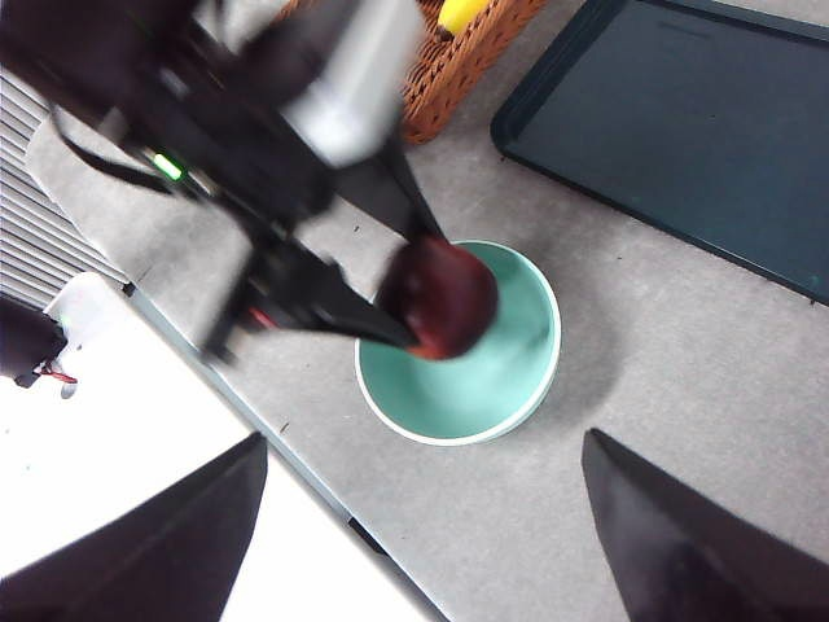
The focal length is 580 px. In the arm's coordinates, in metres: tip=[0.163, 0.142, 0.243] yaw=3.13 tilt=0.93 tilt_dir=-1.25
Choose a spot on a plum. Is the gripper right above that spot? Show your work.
Plum: pixel (446, 297)
Going straight down, the gripper lands at: (595, 554)
Offset right in the image ~ -0.034 m
Offset up in the image ~ 0.095 m
Image right, in the arm's axes = (cos(yaw), sin(yaw)) = (cos(3.13), sin(3.13)) = (-1.000, 0.012)
Image up, in the arm's axes = (-sin(yaw), cos(yaw)) = (-0.012, -1.000)
Move = offset right * image right + offset up * image up = -0.034 * (-1.000, 0.012) + 0.095 * (-0.012, -1.000) = (0.033, -0.095) m
Target = tip + move = (0.163, 0.142) + (0.033, -0.095) = (0.196, 0.047) m
Distance to move = sqrt(0.033**2 + (-0.095)**2) = 0.101 m
Lined up (within 0.02 m)? 0.101 >= 0.02, so no
